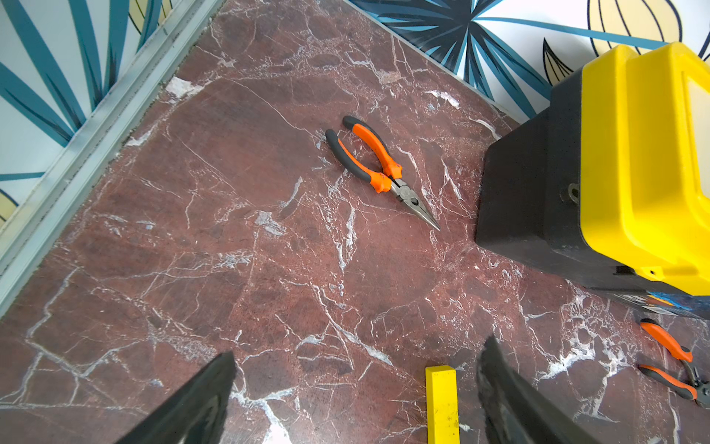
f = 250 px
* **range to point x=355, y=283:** 10 inches
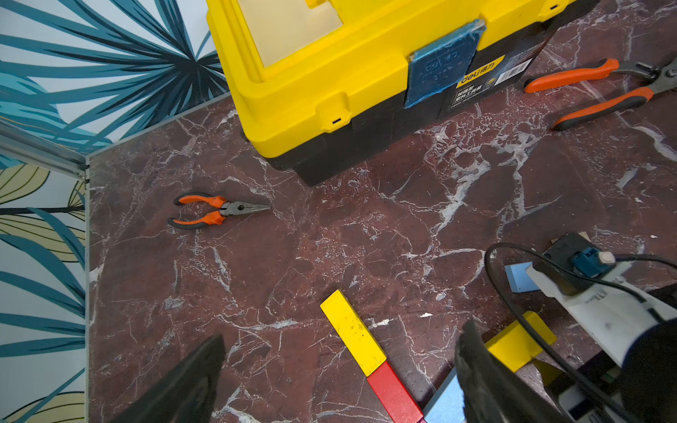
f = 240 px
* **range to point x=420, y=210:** 12 inches
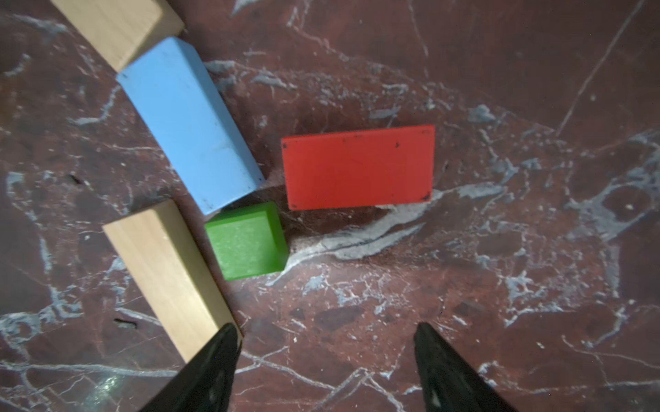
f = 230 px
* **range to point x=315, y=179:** 4 inches
